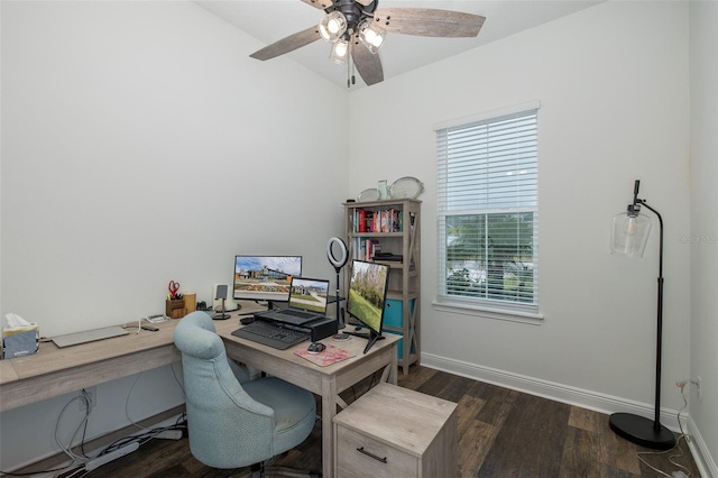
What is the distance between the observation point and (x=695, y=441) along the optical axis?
1.95 m

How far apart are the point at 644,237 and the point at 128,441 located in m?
3.68

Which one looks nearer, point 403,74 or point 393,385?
point 393,385

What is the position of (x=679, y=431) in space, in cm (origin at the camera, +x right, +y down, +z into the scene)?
(217, 130, 214)

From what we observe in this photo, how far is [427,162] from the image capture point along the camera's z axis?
3.31 metres

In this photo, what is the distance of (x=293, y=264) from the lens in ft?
8.18

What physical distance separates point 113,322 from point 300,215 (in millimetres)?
1785

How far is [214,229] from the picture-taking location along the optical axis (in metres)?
2.58

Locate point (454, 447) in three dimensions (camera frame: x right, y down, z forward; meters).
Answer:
(0.45, 0.98, 1.49)

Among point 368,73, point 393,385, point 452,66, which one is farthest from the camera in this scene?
point 452,66

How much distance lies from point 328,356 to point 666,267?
2.41 meters

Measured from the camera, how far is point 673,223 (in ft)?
7.12

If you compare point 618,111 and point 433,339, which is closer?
point 618,111

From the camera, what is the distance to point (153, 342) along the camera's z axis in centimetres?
175

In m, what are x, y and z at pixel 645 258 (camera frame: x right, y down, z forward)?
(2.07, 0.14, 2.27)

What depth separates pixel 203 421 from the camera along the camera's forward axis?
138 centimetres

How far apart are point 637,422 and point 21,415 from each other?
379cm

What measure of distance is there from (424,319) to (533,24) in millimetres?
2860

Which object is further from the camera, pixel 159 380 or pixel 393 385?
pixel 159 380

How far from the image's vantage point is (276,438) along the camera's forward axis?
4.70 feet

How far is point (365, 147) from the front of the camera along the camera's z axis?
3.80 m

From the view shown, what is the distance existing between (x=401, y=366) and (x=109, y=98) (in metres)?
3.16

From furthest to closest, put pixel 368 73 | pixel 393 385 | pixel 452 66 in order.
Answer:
pixel 452 66, pixel 368 73, pixel 393 385
